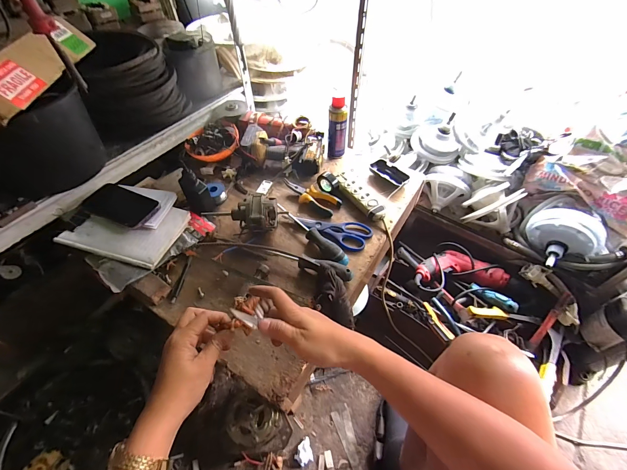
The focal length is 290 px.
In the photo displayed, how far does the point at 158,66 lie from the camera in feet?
2.299

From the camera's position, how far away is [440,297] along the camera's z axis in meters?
0.779

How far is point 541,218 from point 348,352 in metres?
0.676

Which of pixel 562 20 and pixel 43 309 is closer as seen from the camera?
pixel 43 309

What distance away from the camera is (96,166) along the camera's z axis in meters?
0.663

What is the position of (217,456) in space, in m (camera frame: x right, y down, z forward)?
(-0.224, 0.514, 0.681)

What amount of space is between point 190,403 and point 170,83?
2.500 ft

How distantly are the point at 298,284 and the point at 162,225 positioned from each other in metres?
0.317

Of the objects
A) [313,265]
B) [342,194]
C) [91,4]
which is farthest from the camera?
[91,4]

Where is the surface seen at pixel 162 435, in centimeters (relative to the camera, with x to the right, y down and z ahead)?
(-15.3, 20.3, 29.7)

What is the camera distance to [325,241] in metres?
0.619

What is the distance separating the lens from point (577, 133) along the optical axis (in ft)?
2.353

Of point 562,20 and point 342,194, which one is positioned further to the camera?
point 562,20

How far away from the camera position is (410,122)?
3.115ft

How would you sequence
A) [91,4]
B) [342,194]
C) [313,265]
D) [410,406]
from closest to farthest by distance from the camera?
[410,406] → [313,265] → [342,194] → [91,4]

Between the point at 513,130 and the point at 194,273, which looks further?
the point at 513,130

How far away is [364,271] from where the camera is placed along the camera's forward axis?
1.996 ft

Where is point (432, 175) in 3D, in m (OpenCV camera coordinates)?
(0.344, -0.171, 0.848)

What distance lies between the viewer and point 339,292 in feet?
1.785

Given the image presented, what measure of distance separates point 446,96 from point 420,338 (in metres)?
0.698

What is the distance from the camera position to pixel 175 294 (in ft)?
1.902

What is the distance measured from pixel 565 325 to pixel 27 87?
45.98 inches

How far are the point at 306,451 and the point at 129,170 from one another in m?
0.801
